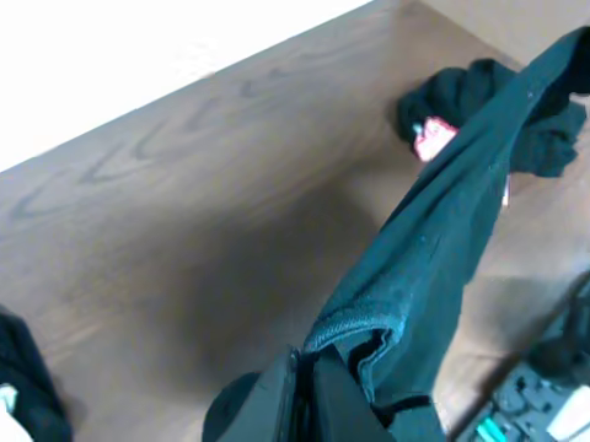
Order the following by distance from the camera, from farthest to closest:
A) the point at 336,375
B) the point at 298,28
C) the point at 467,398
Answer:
the point at 298,28 → the point at 467,398 → the point at 336,375

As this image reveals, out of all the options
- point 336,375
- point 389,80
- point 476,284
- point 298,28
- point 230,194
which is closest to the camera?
point 336,375

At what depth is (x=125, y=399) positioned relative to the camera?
492mm

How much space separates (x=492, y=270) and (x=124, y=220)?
22.70 inches

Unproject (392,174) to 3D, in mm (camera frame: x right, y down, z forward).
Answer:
(171, -81, 700)

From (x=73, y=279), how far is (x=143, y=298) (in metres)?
0.108

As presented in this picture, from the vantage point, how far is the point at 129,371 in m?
0.510

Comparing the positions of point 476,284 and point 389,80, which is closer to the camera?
point 476,284

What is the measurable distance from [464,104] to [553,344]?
0.401 metres

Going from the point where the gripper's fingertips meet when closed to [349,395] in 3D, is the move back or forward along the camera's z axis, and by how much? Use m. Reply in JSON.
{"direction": "back", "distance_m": 0.029}

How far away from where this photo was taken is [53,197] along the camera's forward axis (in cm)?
63.6

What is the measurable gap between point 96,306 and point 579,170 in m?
0.853

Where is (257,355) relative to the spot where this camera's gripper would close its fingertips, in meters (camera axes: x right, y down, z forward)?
(-0.049, 0.145, 0.434)

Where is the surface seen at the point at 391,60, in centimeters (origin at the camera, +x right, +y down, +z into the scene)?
(21.0, -34.8, 86.4)

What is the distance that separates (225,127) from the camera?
0.735 meters

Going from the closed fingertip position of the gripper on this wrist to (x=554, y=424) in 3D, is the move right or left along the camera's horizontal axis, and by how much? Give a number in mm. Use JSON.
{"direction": "right", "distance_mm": 332}

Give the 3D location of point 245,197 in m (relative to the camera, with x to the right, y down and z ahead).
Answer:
(-0.082, -0.039, 0.659)

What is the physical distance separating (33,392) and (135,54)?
0.533 metres

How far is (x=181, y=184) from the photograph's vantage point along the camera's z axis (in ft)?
2.174

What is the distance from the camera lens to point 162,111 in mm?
746

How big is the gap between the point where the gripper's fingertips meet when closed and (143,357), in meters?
0.489

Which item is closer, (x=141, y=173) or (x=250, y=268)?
(x=250, y=268)

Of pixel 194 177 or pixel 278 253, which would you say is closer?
pixel 278 253

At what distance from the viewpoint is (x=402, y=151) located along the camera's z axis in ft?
2.397

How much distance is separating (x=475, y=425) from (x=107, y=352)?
1.555 feet

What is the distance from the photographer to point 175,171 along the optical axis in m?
0.677

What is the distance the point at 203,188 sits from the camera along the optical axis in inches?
26.08
